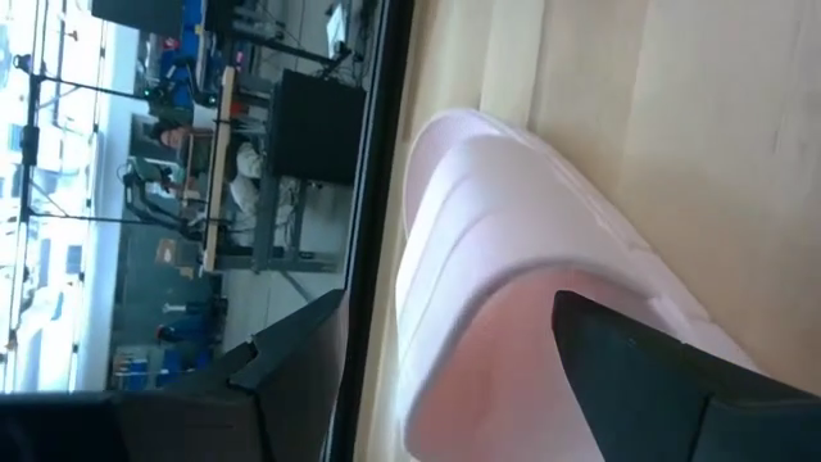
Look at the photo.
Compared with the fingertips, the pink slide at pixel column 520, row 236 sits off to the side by 1.7 cm to the right.
